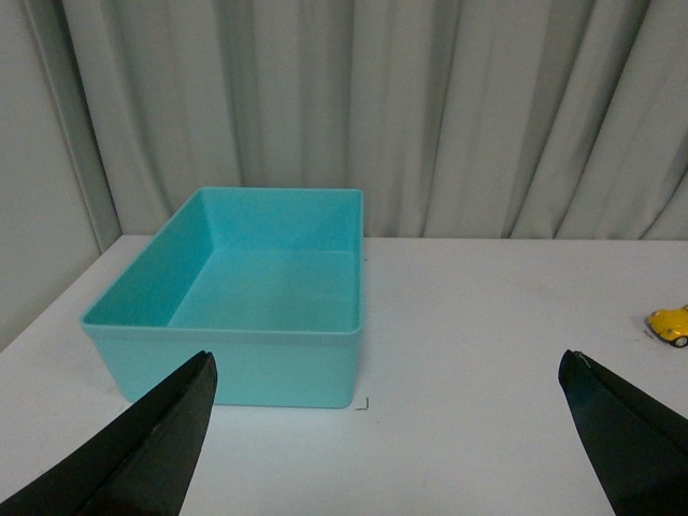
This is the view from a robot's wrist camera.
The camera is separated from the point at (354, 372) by 38 cm.
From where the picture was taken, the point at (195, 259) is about 59 cm away.
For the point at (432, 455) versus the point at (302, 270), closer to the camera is the point at (432, 455).
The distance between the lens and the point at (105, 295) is 40 cm.
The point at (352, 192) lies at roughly 60 cm from the camera.
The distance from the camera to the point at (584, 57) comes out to 53 cm.
